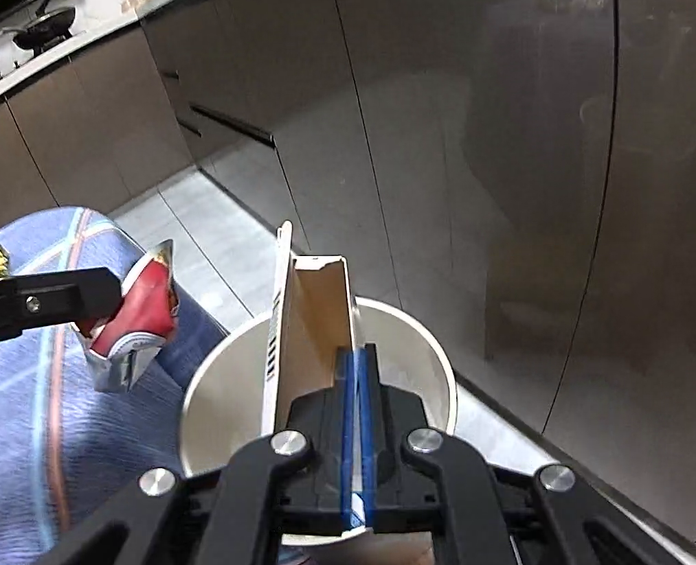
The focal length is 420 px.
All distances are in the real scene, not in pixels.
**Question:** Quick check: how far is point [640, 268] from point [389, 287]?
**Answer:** 50.7 centimetres.

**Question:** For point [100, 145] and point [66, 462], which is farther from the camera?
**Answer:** Point [100, 145].

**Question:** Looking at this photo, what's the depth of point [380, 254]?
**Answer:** 72.5 centimetres.

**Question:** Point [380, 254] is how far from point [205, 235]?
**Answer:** 86.5 centimetres.

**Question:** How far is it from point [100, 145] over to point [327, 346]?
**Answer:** 176.6 centimetres.

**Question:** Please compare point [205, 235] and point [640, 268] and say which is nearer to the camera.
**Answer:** Point [640, 268].

